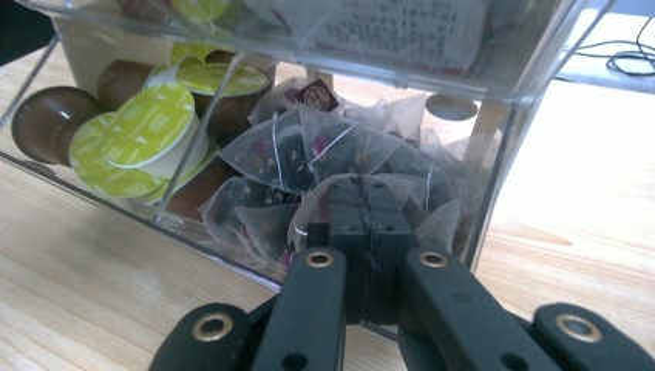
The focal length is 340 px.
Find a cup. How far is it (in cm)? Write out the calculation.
Pixel: (57, 108)
Edge pixels: (30, 157), (73, 88)
Apparent span = √((73 − 30)² + (157 − 88)²) = 81 px
True span ≈ 4.9 cm
Depth = focal length × true span / apparent span = 340 × 4.9 / 81 = 20.6 cm
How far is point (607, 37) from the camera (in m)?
1.696
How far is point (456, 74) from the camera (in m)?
0.110
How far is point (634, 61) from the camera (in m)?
1.549
